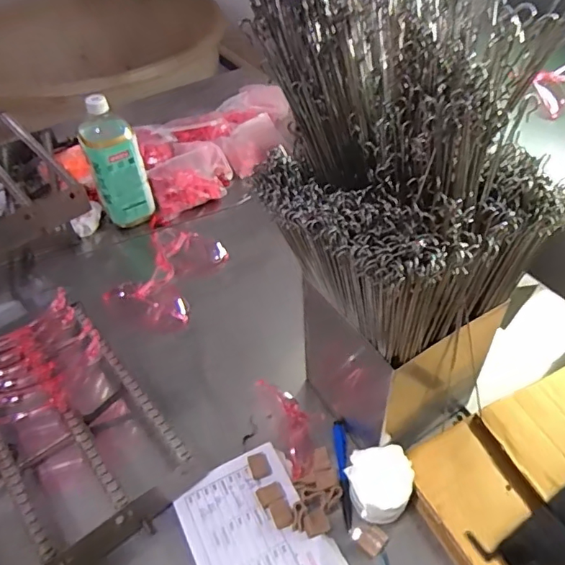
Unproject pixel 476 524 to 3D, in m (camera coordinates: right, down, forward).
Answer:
(0.198, 0.247, 0.514)

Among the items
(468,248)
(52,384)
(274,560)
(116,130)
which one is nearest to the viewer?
(468,248)

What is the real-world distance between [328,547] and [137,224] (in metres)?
0.620

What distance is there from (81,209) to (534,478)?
2.486 ft

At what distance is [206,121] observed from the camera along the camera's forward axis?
38.91 inches

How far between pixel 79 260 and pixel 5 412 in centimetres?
36.5

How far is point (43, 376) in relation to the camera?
2.005 ft

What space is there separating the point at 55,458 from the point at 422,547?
465mm

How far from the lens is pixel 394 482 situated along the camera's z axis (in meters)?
0.529

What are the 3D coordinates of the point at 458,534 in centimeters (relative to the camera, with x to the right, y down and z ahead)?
(17.8, 25.5, 51.1)

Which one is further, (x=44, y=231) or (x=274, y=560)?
(x=44, y=231)

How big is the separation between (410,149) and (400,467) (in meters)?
0.335

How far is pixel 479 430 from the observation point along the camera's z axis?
59.1cm

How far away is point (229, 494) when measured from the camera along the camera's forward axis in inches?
22.87

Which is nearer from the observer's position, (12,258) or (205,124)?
(12,258)

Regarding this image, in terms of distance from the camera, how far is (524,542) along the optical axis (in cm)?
57.5

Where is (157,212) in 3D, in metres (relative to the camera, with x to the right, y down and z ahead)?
(-0.224, -0.125, 0.923)

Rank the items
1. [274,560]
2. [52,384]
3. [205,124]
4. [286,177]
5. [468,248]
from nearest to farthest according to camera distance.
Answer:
[468,248] → [286,177] → [274,560] → [52,384] → [205,124]

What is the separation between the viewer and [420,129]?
37.5 centimetres

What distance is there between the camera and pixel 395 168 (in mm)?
400

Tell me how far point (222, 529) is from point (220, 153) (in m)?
0.687

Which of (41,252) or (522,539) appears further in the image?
(41,252)

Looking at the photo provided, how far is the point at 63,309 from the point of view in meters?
0.656
